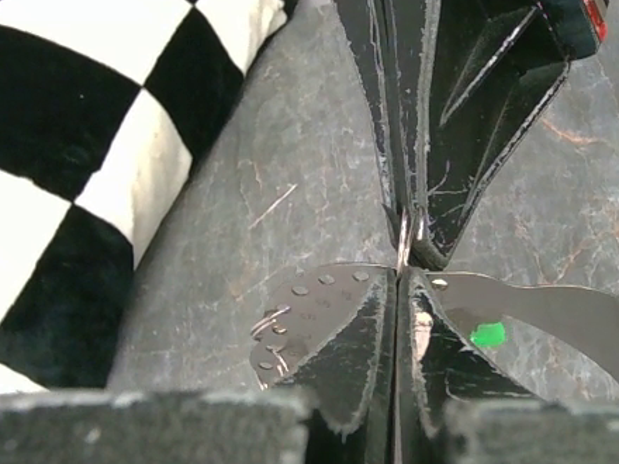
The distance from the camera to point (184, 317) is 628 millimetres.
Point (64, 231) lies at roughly 581 millimetres from the camera.
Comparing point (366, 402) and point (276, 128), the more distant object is point (276, 128).
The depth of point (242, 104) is 812 millimetres.
